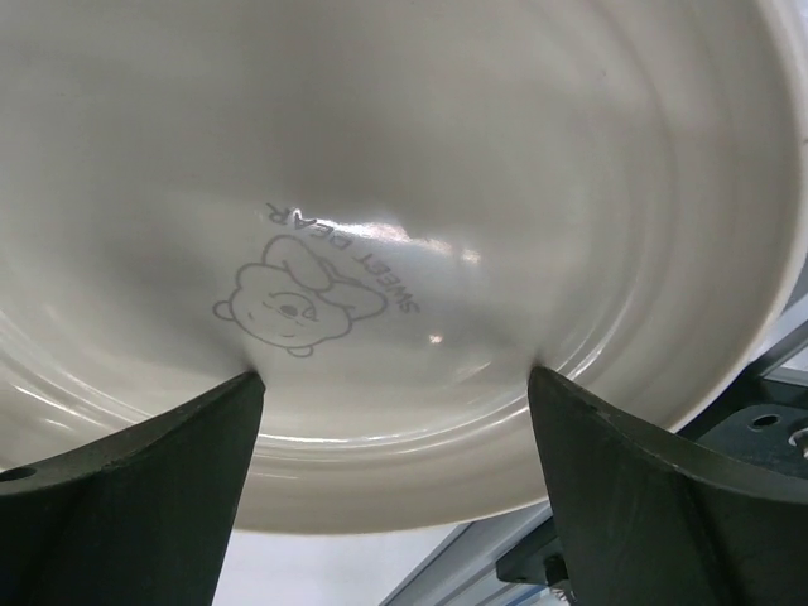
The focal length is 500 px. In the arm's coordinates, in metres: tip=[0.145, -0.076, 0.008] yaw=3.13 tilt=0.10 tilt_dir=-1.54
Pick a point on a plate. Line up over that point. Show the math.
Plate: at (380, 205)
Spot straight below the gripper: (391, 374)
Gap right in the image ≈ -0.002 m
Gap up in the image ≈ 0.059 m
Image right, in the arm's axes = (cos(yaw), sin(yaw)) = (cos(3.13), sin(3.13)) = (-1.000, 0.012)
Image up, in the arm's axes = (-sin(yaw), cos(yaw)) = (-0.012, -1.000)
Move = gap right · image right + gap up · image up = -0.002 · (-1.000, 0.012) + 0.059 · (-0.012, -1.000) = (0.001, -0.059) m
Goal = tip + move = (0.145, -0.076) + (0.001, -0.059) = (0.146, -0.135) m
Length of the move = √(0.001² + (-0.059)²) = 0.059 m
Lined up before moving (within 0.02 m)? 0.059 ≥ 0.02, so no
